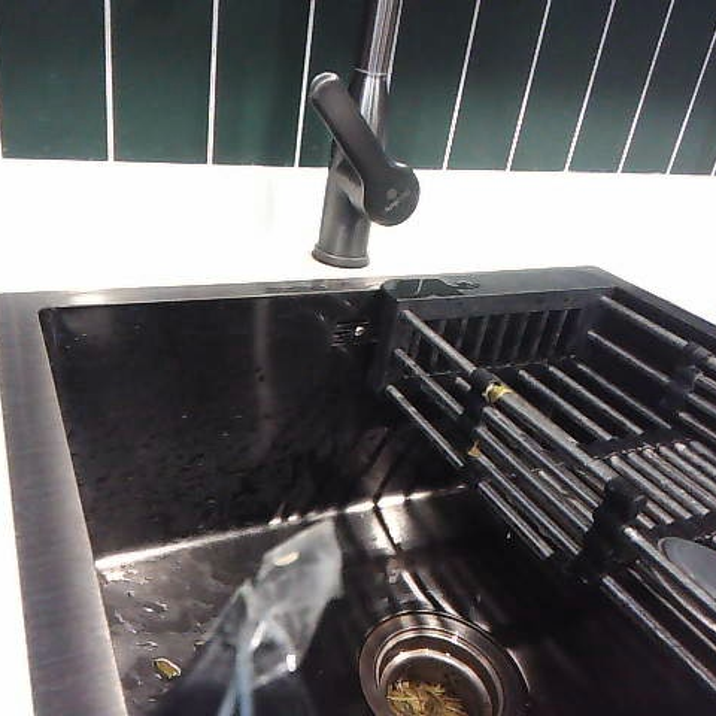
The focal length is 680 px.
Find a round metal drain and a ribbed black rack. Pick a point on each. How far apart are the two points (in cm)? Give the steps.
Round metal drain: at (415, 648), depth ≈ 47.4 cm
Ribbed black rack: at (610, 433), depth ≈ 50.8 cm
Difference in the image plane ≈ 21.0 cm
Depth difference = 50.8 - 47.4 = 3.4 cm
Straight-line distance = √(difference in the image plane² + depth difference²) = √(21.0² + 3.4²) = 21.3 cm
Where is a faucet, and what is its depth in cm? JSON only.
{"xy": [372, 187], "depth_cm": 45.3}
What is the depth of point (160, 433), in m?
0.47
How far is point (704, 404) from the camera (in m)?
0.48
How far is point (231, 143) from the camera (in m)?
0.55
